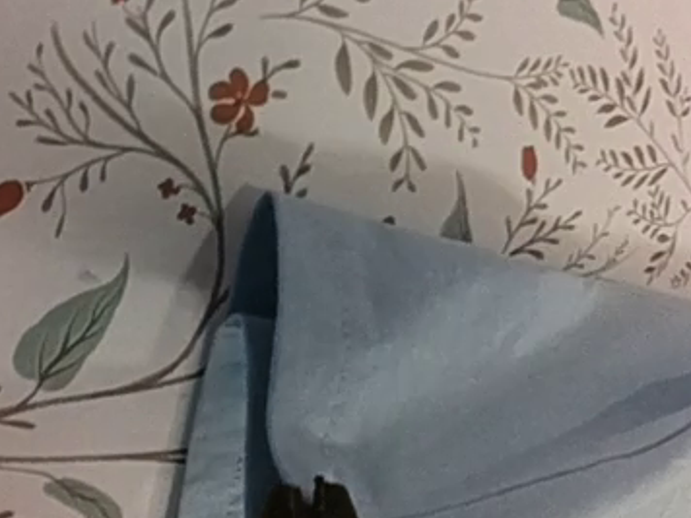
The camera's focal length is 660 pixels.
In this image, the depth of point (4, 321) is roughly 120 millimetres.
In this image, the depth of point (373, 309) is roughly 158 millimetres.
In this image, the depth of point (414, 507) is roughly 191 millimetres.
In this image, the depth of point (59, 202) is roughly 119 millimetres.
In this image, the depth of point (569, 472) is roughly 225 millimetres.
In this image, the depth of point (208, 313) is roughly 141 millimetres.
